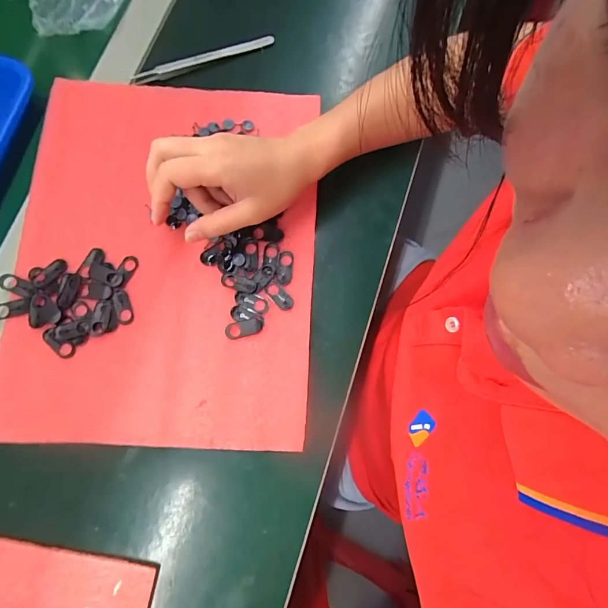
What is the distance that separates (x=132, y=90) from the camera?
383 millimetres

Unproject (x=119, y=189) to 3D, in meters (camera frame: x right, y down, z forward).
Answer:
(-0.177, -0.110, 0.367)

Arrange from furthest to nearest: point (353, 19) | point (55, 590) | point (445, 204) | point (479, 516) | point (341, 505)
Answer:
point (445, 204) → point (353, 19) → point (341, 505) → point (55, 590) → point (479, 516)

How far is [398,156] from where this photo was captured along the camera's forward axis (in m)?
0.37

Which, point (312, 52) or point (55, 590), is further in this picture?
point (312, 52)

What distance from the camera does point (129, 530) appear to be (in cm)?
30.5

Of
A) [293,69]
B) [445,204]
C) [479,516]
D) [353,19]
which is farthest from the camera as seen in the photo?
[445,204]

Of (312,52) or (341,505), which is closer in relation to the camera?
(341,505)

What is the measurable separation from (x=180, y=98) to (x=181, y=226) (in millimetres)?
139

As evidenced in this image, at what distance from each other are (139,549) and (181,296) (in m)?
0.21

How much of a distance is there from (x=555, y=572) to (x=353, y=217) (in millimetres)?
297

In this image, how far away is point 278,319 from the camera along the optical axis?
339mm

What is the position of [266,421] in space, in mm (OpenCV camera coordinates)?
(-32, 99, 324)

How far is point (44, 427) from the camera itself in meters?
0.31

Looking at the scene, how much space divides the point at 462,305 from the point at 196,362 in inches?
8.75

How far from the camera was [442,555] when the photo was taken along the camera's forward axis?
8.50 inches

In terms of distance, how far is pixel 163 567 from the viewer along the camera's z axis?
0.981 ft

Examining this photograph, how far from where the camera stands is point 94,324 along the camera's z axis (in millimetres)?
329

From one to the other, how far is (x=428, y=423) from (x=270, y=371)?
13.5cm

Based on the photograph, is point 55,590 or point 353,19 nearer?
point 55,590

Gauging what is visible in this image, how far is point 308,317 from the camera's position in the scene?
34.0 centimetres

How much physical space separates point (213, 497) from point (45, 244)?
26.6 cm

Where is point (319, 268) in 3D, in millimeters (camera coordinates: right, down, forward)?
(14, -34, 361)
